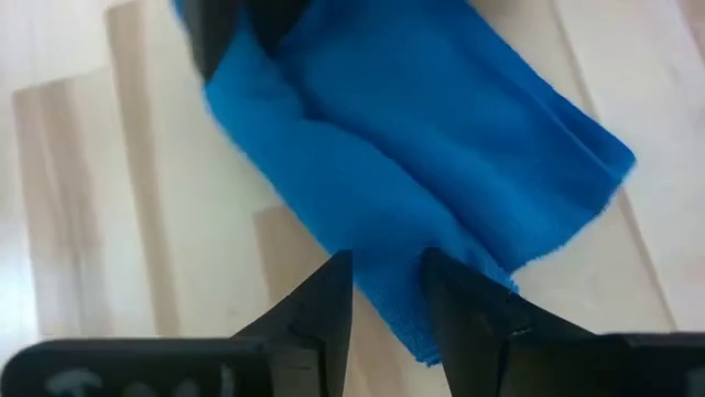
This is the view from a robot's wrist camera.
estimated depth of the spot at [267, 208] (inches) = 5
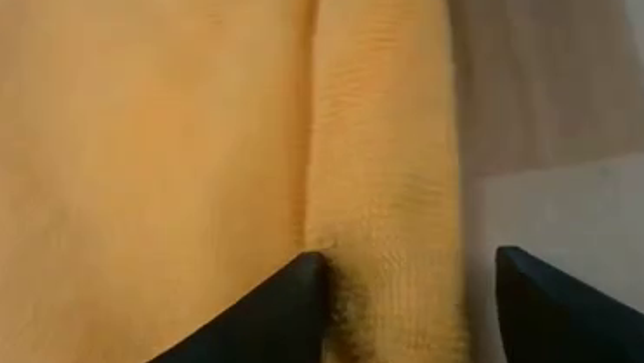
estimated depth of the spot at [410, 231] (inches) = 4
